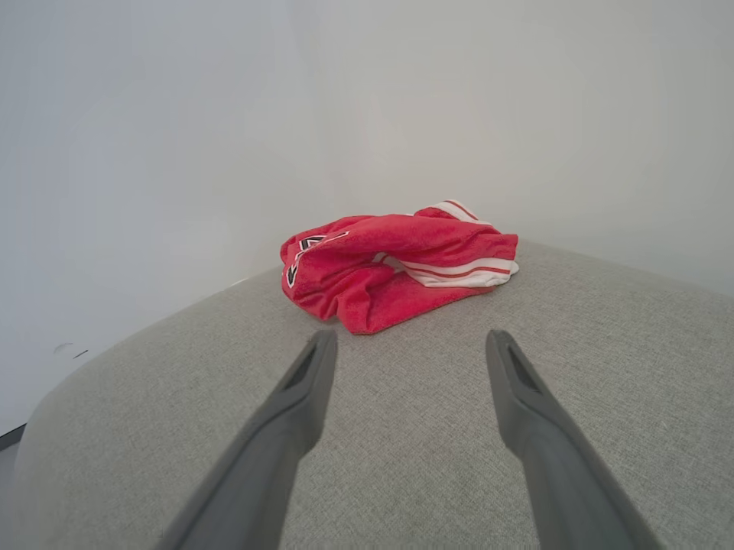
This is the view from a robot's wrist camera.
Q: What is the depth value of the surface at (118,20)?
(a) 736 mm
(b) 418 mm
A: (a)
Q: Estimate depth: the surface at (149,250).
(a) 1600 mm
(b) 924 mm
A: (b)
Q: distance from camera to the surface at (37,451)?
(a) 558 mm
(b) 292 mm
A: (b)
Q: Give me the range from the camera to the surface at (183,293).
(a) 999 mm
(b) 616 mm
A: (a)
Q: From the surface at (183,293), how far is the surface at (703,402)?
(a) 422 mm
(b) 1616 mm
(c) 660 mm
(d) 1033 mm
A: (d)
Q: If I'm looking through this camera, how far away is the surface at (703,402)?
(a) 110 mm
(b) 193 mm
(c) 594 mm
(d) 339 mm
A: (b)
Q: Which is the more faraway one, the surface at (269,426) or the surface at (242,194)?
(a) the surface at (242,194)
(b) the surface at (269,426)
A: (a)
